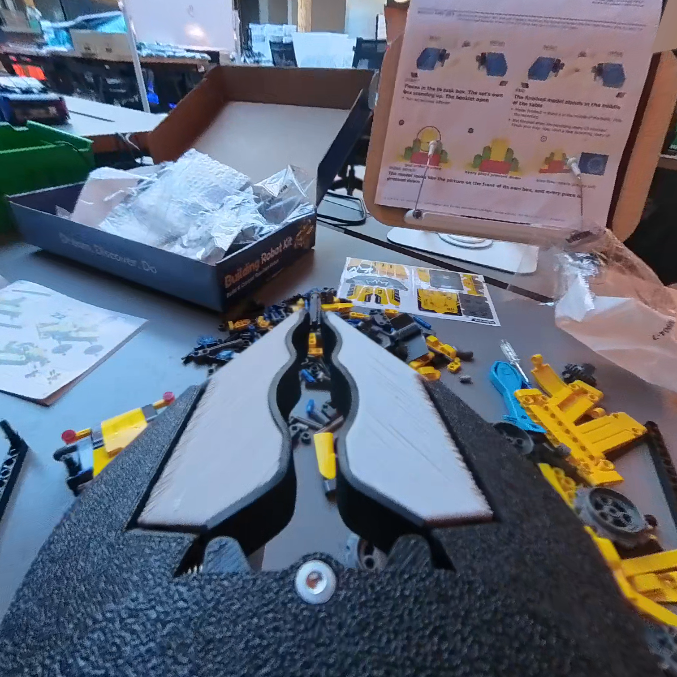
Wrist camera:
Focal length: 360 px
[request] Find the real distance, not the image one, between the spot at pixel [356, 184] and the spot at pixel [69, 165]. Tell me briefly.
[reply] Straight line: 522 mm.
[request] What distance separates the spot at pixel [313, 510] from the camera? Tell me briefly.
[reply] Around 227 mm.
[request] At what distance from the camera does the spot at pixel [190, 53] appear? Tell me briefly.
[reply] 2953 mm, roughly.
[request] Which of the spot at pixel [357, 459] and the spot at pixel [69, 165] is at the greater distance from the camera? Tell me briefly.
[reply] Looks like the spot at pixel [69, 165].
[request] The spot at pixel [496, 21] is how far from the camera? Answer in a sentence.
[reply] It's 460 mm away.
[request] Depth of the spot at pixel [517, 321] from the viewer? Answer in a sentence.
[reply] Its depth is about 434 mm.
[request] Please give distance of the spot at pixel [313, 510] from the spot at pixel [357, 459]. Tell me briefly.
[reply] About 176 mm.
